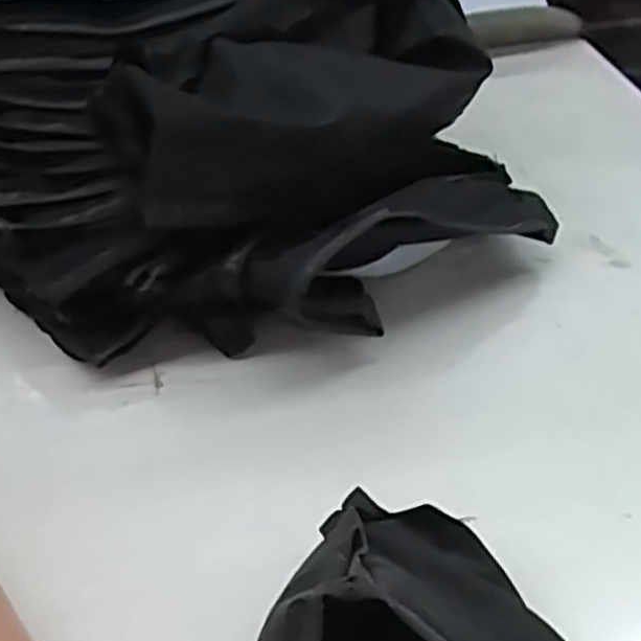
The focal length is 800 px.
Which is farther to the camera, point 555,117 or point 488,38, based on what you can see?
point 488,38

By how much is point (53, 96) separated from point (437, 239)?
0.216m

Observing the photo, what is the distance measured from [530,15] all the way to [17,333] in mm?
470

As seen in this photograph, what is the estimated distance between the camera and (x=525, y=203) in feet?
1.423

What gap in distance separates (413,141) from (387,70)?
0.038 m

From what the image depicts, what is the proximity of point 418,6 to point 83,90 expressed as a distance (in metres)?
0.183

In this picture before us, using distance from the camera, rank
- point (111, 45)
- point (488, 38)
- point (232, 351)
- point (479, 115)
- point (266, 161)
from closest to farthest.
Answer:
1. point (266, 161)
2. point (232, 351)
3. point (111, 45)
4. point (479, 115)
5. point (488, 38)

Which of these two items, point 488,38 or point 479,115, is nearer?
point 479,115

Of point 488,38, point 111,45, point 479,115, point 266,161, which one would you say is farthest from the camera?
point 488,38

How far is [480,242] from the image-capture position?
44.3 cm

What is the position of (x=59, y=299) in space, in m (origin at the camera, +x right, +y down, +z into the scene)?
(-0.123, -0.010, 0.372)

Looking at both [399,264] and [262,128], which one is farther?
[399,264]

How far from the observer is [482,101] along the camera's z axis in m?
0.564

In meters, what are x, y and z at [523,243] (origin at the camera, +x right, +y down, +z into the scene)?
(0.111, -0.042, 0.444)

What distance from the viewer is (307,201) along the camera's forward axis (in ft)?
1.272

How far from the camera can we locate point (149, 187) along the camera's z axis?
36.9 cm

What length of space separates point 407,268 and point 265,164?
0.111 meters

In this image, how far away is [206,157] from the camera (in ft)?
1.159

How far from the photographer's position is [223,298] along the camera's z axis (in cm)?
37.5

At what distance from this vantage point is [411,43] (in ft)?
1.437

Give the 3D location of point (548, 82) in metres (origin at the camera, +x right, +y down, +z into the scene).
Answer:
(0.163, -0.170, 0.591)

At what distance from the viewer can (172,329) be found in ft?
1.260

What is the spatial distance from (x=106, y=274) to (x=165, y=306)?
0.031 meters
